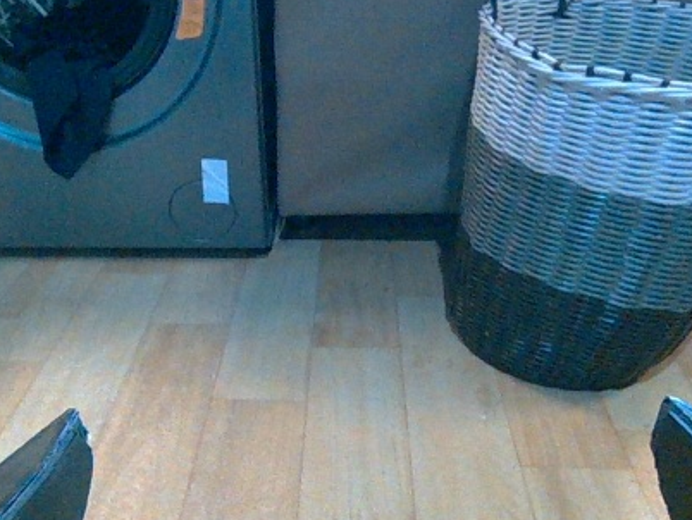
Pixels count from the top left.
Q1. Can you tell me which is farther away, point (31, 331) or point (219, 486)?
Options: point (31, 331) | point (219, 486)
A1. point (31, 331)

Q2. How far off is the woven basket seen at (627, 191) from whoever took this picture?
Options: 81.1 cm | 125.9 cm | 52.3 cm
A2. 81.1 cm

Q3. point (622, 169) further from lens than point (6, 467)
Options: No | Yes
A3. Yes

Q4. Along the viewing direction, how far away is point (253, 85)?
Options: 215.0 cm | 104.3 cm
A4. 104.3 cm

